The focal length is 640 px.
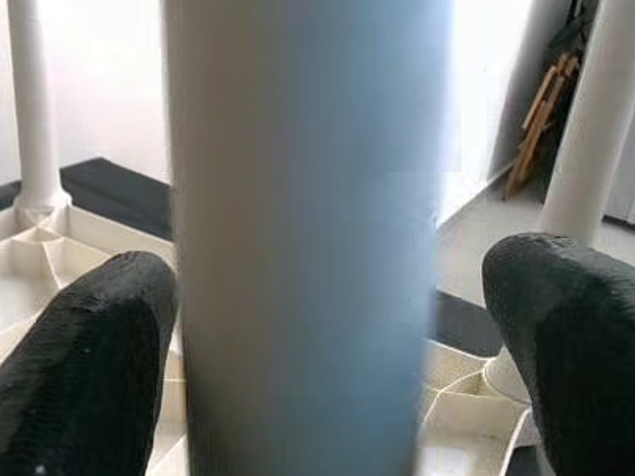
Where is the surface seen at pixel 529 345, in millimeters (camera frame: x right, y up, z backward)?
(28, -14, -87)

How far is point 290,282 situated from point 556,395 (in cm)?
3.6

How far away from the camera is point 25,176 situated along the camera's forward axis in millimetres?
560

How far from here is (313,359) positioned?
76mm

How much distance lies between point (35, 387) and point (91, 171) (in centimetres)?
71.5

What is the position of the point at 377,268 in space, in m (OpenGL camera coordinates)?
(0.007, -0.003, -0.074)

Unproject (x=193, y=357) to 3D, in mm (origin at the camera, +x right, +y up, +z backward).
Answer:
(-17, -16, -85)

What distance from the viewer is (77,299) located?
3.10 inches

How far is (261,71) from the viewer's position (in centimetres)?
6.6

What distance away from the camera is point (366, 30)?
0.065 m

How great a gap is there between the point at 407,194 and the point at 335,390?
0.025 meters

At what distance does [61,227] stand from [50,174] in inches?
1.96

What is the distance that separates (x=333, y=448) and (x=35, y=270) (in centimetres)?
49.5

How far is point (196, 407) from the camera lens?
3.42 inches

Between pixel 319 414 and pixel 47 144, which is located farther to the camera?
pixel 47 144

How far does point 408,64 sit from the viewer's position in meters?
0.068

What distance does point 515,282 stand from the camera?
3.68 inches

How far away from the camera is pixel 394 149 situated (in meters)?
0.070

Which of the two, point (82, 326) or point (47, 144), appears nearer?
point (82, 326)
